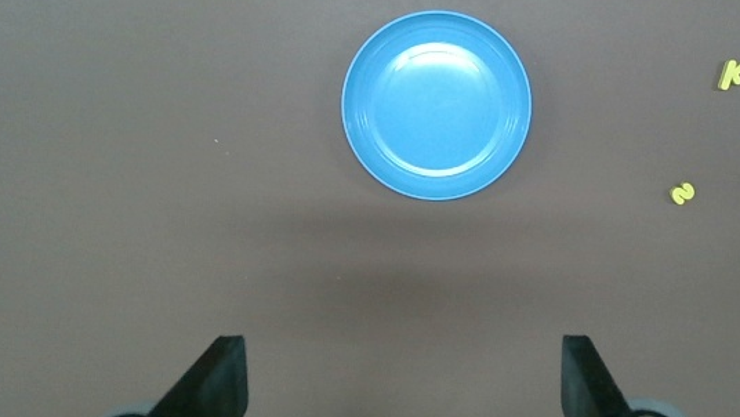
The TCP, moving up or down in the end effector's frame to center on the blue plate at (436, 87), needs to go 8.8 cm up.
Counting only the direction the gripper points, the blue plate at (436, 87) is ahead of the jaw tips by 41.8 cm.
